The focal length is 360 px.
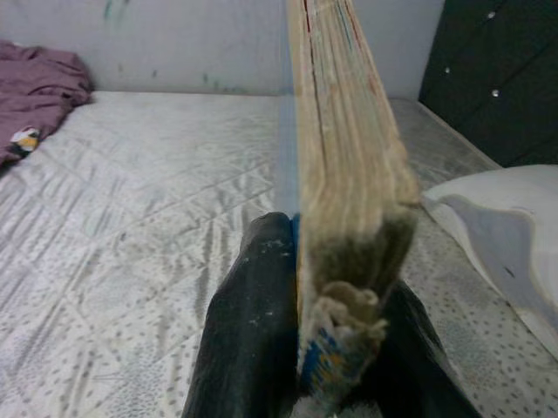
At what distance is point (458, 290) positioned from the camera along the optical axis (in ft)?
1.969

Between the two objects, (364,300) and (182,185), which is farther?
(182,185)

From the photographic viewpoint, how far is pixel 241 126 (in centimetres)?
108.2

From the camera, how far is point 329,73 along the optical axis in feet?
0.255

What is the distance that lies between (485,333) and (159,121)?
987 mm

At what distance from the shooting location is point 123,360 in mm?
457

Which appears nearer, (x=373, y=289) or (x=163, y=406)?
(x=373, y=289)

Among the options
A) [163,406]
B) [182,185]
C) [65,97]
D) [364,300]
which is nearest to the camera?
[364,300]

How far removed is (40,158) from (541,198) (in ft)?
3.497

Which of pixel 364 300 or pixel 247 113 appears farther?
pixel 247 113

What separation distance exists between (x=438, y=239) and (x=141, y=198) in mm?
619

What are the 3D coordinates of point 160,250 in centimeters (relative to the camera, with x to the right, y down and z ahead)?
(-21.4, 7.2, 62.7)

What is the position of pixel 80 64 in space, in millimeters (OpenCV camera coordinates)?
(-689, -502, 1208)

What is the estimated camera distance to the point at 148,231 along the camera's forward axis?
2.187ft

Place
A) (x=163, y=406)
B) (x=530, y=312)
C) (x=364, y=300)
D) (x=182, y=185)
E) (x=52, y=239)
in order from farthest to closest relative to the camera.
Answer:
1. (x=182, y=185)
2. (x=52, y=239)
3. (x=530, y=312)
4. (x=163, y=406)
5. (x=364, y=300)

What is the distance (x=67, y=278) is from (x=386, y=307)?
24.40 inches

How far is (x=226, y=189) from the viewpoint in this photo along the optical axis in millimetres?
797

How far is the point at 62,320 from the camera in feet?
1.645

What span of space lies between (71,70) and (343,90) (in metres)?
1.371

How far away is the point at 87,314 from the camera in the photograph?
513mm

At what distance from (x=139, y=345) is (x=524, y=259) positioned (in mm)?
574

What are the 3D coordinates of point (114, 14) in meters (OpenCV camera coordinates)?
(-0.552, -0.650, 1.165)

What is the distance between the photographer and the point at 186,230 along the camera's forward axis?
26.55 inches
